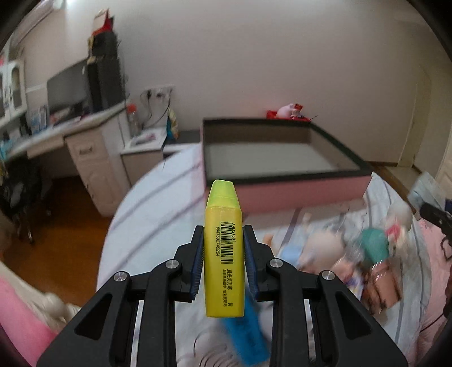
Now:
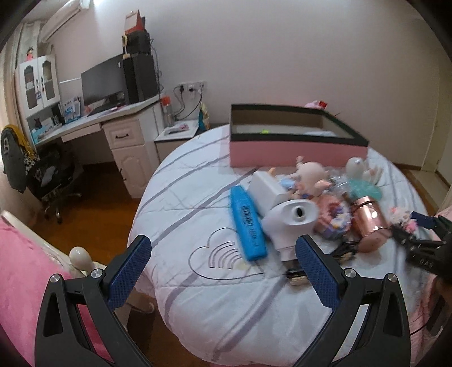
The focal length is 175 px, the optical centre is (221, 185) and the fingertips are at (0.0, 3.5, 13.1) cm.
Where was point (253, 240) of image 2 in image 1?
[253, 347]
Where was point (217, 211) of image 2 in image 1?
[198, 304]
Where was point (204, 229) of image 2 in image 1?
[186, 330]
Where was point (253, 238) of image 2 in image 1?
[252, 345]
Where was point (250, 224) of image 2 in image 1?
[246, 327]
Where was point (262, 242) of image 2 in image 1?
[263, 348]
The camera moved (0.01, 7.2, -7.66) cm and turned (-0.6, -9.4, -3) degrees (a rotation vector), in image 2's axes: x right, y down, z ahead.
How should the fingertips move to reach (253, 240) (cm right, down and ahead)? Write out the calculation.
In image 1: (253, 347)
Lens distortion: too large to triangulate
Depth ≈ 16.1 cm
Right of the camera ≈ 3.1 cm
Down from the camera ≈ 5.2 cm
Offset = (right, down, depth) - fingertips = (3.1, 5.2, 16.1) - (0.0, 3.5, 13.1) = (3.1, 1.7, 3.0) cm
Would the fingertips close on that exact spot? no
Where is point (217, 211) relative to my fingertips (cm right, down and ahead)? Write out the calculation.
In image 1: (198, 304)
Lens distortion: too large to triangulate
Depth ≈ 20.9 cm
Right of the camera = (x - centre x) * depth / focal length = (217 - 221) * 20.9 / 175 = -0.5 cm
Down from the camera = (y - centre y) * depth / focal length = (211 - 185) * 20.9 / 175 = 3.1 cm
Offset = (right, down, depth) - fingertips = (-0.5, 3.1, 20.9) - (0.0, 3.5, 13.1) = (-0.5, -0.4, 7.8) cm
Would the fingertips close on that exact spot? no
